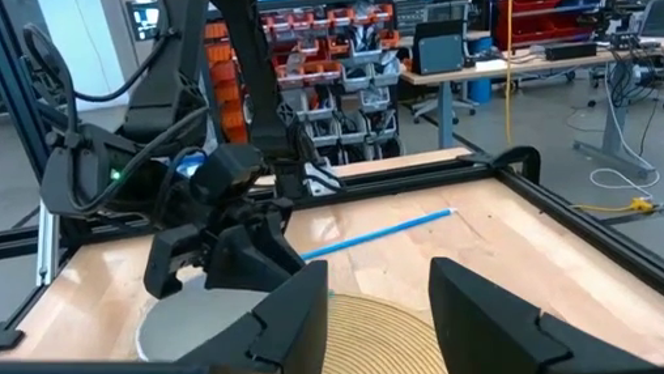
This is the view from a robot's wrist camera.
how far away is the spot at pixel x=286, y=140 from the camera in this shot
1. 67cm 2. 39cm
1
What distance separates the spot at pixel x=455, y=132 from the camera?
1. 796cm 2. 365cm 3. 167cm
2
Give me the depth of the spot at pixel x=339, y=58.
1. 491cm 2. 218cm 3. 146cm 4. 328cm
2
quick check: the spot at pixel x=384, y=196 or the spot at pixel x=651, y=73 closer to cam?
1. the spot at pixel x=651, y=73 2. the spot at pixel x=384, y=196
2
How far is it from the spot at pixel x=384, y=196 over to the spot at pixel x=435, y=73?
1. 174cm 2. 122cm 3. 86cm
1
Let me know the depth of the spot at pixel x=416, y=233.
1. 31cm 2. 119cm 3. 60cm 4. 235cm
3
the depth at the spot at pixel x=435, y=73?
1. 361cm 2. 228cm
2
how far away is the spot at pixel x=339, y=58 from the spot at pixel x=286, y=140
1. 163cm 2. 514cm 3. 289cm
1
